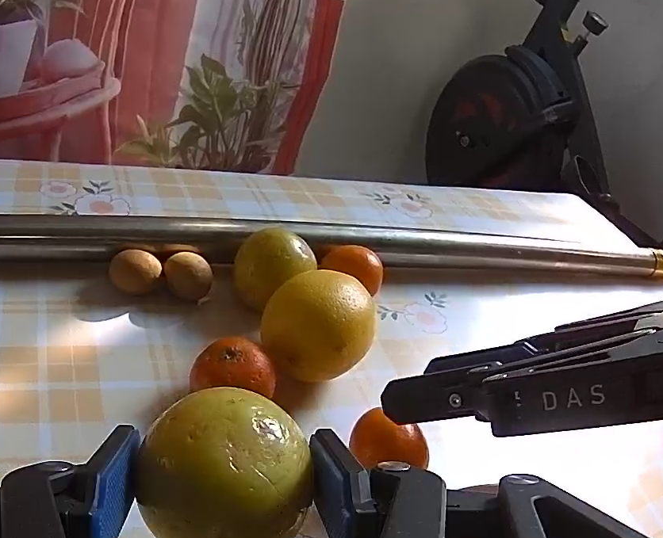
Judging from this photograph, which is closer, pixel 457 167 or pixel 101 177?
pixel 101 177

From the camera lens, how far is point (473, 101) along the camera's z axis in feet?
4.67

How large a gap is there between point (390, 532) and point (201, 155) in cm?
89.6

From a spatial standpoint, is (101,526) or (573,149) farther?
(573,149)

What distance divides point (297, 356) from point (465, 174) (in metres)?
1.25

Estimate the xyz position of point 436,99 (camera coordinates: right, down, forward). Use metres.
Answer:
(0.309, -0.478, 1.628)

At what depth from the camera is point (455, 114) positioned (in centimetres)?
148.4

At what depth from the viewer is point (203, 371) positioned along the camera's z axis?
0.25 metres

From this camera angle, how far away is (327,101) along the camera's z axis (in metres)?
1.49

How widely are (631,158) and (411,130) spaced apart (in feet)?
2.06

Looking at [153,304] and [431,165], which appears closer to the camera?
[153,304]

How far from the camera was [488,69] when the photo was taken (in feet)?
4.53

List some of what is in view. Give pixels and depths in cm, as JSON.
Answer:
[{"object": "yellow-green fruit", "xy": [225, 477], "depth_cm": 11.8}]

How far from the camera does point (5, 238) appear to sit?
0.29m

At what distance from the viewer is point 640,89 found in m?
1.26

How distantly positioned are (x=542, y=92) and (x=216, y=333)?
1146 mm

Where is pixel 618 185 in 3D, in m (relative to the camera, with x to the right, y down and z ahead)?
(0.696, -0.203, 1.295)

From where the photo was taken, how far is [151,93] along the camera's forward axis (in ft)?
2.53
